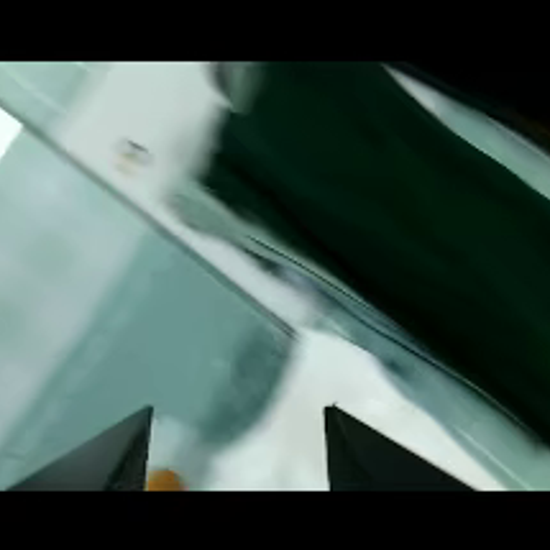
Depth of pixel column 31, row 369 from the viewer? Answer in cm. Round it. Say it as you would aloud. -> fifty-two centimetres
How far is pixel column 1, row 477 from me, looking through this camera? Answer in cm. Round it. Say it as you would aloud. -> forty-nine centimetres
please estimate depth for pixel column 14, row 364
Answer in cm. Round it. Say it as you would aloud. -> fifty-two centimetres
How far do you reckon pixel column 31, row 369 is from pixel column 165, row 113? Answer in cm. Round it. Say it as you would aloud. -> twenty-eight centimetres
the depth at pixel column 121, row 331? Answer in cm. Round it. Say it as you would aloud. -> fifty-three centimetres
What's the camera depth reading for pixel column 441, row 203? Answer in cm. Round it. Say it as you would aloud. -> fifty-seven centimetres
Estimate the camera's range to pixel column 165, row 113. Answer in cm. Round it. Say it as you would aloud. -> fifty-nine centimetres
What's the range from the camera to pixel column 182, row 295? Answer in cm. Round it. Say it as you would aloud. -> fifty-five centimetres
